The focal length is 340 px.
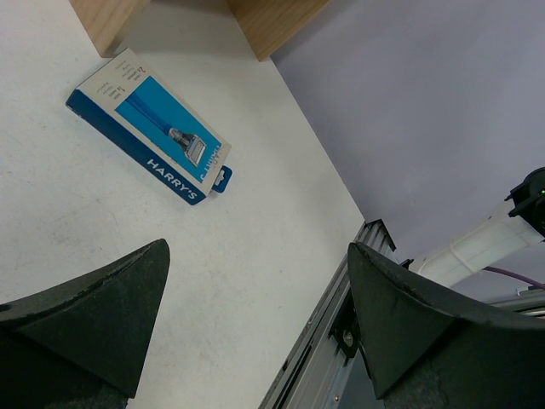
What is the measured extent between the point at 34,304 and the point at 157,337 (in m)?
0.306

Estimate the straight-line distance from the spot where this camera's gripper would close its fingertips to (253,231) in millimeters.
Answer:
377

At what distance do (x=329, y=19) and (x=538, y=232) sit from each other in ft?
2.012

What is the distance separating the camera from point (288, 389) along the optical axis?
1.526 ft

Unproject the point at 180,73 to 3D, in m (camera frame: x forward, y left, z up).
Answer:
(0.533, 0.143, 0.215)

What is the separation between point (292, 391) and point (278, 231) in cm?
24.2

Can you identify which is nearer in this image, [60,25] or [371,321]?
[371,321]

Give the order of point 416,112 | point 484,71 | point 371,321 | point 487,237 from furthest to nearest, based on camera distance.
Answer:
point 416,112 → point 484,71 → point 487,237 → point 371,321

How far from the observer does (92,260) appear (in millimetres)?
334

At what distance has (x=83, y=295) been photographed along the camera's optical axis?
8.5cm

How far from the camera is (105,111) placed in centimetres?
36.9

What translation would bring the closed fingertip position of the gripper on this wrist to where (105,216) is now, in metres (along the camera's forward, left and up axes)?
(0.211, 0.174, 0.009)

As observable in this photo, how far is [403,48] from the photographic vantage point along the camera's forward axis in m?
0.717

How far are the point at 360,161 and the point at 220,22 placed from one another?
0.463 m

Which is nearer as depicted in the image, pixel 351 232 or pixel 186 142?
pixel 186 142

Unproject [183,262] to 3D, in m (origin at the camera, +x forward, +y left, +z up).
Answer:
(0.412, 0.107, -0.066)

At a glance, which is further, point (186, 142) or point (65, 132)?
point (186, 142)

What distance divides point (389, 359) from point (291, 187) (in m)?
0.562

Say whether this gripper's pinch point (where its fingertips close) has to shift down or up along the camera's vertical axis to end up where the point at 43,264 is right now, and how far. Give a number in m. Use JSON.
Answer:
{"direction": "down", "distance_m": 0.034}

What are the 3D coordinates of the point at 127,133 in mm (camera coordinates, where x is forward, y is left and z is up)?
(385, 166, 86)

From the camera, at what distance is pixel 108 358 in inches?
3.71

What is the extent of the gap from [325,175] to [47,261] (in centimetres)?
59.1

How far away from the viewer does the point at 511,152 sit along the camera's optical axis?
69.5cm

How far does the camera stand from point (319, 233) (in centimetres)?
66.7

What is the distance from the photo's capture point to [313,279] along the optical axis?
23.49 inches

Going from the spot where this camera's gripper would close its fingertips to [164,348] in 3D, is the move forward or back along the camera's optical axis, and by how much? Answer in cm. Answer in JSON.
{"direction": "forward", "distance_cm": 20.7}

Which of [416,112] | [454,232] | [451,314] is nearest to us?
[451,314]
